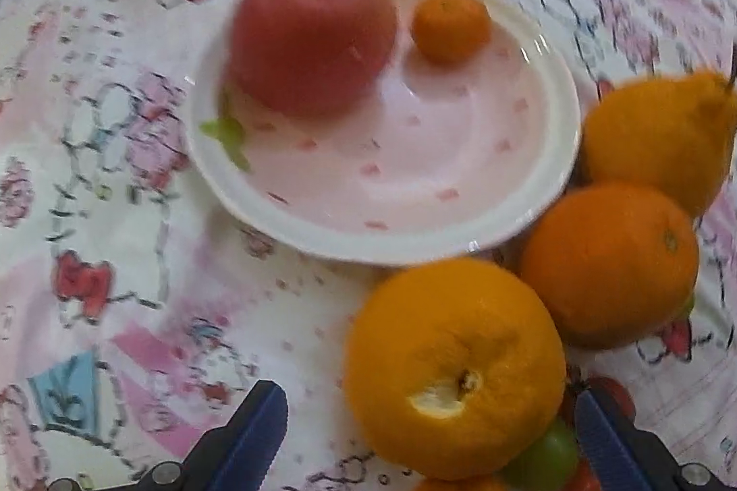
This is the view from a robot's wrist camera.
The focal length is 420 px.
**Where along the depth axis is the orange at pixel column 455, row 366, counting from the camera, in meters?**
The camera is 0.122 meters from the orange at pixel column 455, row 366.

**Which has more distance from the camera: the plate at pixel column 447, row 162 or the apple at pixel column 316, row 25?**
I'd go with the plate.

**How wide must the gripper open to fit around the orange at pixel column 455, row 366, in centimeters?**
Maybe 7.4 centimeters.

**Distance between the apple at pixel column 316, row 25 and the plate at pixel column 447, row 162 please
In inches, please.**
Just about 3.7 inches.

